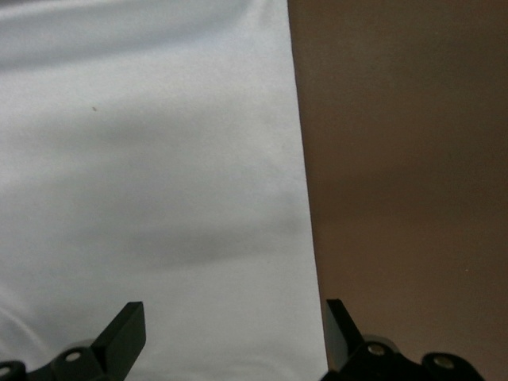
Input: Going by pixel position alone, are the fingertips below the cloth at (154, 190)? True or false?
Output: True.
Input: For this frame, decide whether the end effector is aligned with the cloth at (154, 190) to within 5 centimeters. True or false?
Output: false
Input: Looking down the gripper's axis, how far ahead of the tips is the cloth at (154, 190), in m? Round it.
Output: 0.09 meters from the fingertips.
